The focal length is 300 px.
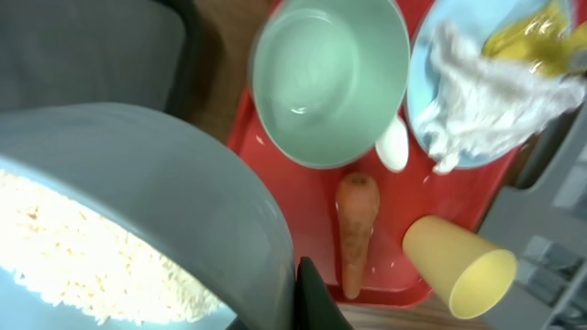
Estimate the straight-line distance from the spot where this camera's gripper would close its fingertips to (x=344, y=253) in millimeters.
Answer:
214

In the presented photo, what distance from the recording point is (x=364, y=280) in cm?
34.2

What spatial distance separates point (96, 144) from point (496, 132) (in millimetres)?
280

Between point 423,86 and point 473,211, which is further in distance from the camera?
point 473,211

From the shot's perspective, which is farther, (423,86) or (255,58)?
(423,86)

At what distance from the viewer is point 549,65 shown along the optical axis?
0.246 m

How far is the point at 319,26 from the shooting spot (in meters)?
0.221

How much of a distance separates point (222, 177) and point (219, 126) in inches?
6.55

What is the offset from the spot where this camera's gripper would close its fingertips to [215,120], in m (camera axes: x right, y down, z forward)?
(-0.061, -0.069, 0.138)

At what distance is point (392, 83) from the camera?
22.7cm

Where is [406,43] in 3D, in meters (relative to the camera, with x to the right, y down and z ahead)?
(0.079, -0.086, 0.208)

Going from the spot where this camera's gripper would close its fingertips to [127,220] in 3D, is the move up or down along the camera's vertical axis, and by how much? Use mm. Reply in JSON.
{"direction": "up", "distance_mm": 24}

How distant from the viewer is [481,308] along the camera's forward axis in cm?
28.7

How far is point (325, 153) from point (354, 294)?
0.179 meters

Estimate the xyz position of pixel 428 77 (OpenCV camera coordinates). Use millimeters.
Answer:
(120, -79, 264)

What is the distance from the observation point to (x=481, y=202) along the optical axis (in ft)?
1.127

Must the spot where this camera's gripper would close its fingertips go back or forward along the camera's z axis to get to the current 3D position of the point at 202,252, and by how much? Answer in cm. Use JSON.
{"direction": "back", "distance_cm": 3.7}

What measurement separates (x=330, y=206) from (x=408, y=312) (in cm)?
21.7

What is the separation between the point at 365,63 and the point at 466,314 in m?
0.252

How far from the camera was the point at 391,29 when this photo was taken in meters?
0.209

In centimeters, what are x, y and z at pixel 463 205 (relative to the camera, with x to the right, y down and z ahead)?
(19.9, 4.7, 34.7)

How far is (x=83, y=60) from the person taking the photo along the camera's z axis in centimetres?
19.2

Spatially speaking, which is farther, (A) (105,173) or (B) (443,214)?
(B) (443,214)

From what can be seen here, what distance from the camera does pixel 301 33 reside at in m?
0.219

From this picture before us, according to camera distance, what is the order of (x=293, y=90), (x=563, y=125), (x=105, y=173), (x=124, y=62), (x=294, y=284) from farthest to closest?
(x=563, y=125) > (x=293, y=90) > (x=124, y=62) > (x=294, y=284) > (x=105, y=173)

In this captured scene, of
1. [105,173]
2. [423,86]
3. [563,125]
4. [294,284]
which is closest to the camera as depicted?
[105,173]

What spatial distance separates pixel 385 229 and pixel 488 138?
134 millimetres
